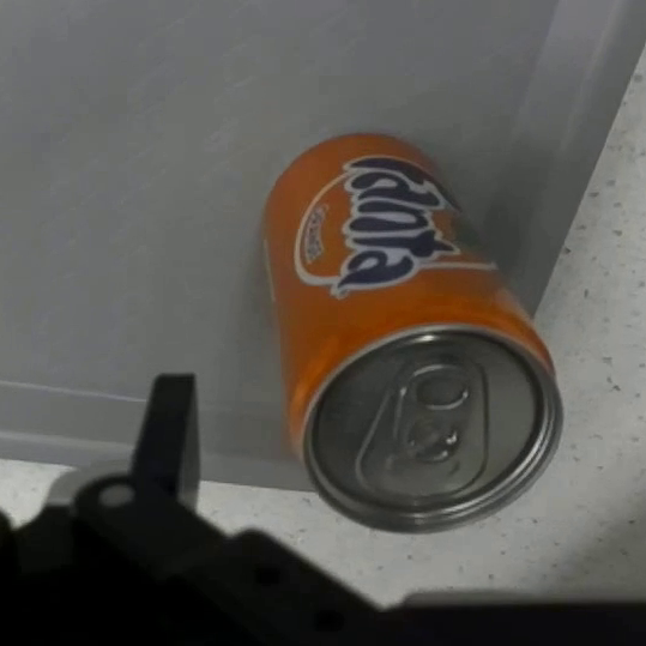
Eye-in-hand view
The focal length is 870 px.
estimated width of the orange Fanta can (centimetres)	5.4
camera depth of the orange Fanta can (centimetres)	18.1
